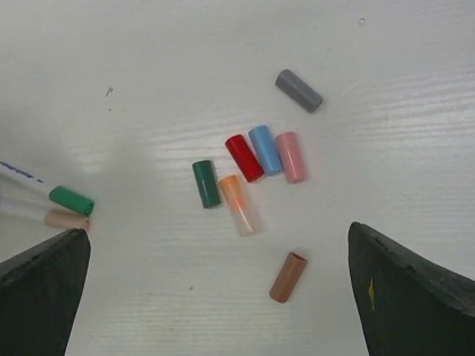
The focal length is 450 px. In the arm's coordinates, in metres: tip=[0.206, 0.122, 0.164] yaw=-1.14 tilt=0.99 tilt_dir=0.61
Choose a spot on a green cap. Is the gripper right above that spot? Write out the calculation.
Green cap: pixel (64, 196)
Spot straight below the gripper: (285, 229)
Error right in the image ~ -0.154 m
Error up in the image ~ 0.024 m
Image right, in the arm's axes = (cos(yaw), sin(yaw)) = (cos(-1.14), sin(-1.14)) = (0.418, -0.909)
Image up, in the arm's axes = (-sin(yaw), cos(yaw)) = (0.909, 0.418)
Move = error right * image right + error up * image up = -0.154 * (0.418, -0.909) + 0.024 * (0.909, 0.418) = (-0.043, 0.150) m
Goal = tip + move = (0.206, 0.122) + (-0.043, 0.150) = (0.163, 0.272) m
Distance to move = sqrt((-0.043)**2 + 0.150**2) = 0.156 m
Lined up (within 0.02 m)? 0.156 >= 0.02, so no
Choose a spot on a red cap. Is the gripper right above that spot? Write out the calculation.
Red cap: pixel (242, 153)
Spot straight below the gripper: (285, 229)
Error right in the image ~ -0.025 m
Error up in the image ~ 0.048 m
Image right, in the arm's axes = (cos(yaw), sin(yaw)) = (cos(-1.14), sin(-1.14)) = (0.418, -0.909)
Image up, in the arm's axes = (-sin(yaw), cos(yaw)) = (0.909, 0.418)
Move = error right * image right + error up * image up = -0.025 * (0.418, -0.909) + 0.048 * (0.909, 0.418) = (0.033, 0.043) m
Goal = tip + move = (0.206, 0.122) + (0.033, 0.043) = (0.239, 0.165) m
Distance to move = sqrt(0.033**2 + 0.043**2) = 0.054 m
Lined up (within 0.02 m)? 0.054 >= 0.02, so no
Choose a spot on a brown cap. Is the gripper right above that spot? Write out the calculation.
Brown cap: pixel (294, 265)
Spot straight below the gripper: (285, 229)
Error right in the image ~ 0.005 m
Error up in the image ~ -0.022 m
Image right, in the arm's axes = (cos(yaw), sin(yaw)) = (cos(-1.14), sin(-1.14)) = (0.418, -0.909)
Image up, in the arm's axes = (-sin(yaw), cos(yaw)) = (0.909, 0.418)
Move = error right * image right + error up * image up = 0.005 * (0.418, -0.909) + (-0.022) * (0.909, 0.418) = (-0.018, -0.014) m
Goal = tip + move = (0.206, 0.122) + (-0.018, -0.014) = (0.188, 0.108) m
Distance to move = sqrt((-0.018)**2 + (-0.014)**2) = 0.023 m
Lined up (within 0.02 m)? 0.023 >= 0.02, so no
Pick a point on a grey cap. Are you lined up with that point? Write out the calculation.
Grey cap: pixel (289, 82)
Spot straight below the gripper: (285, 229)
Error right in the image ~ 0.007 m
Error up in the image ~ 0.090 m
Image right, in the arm's axes = (cos(yaw), sin(yaw)) = (cos(-1.14), sin(-1.14)) = (0.418, -0.909)
Image up, in the arm's axes = (-sin(yaw), cos(yaw)) = (0.909, 0.418)
Move = error right * image right + error up * image up = 0.007 * (0.418, -0.909) + 0.090 * (0.909, 0.418) = (0.085, 0.031) m
Goal = tip + move = (0.206, 0.122) + (0.085, 0.031) = (0.291, 0.153) m
Distance to move = sqrt(0.085**2 + 0.031**2) = 0.090 m
Lined up (within 0.02 m)? 0.090 >= 0.02, so no
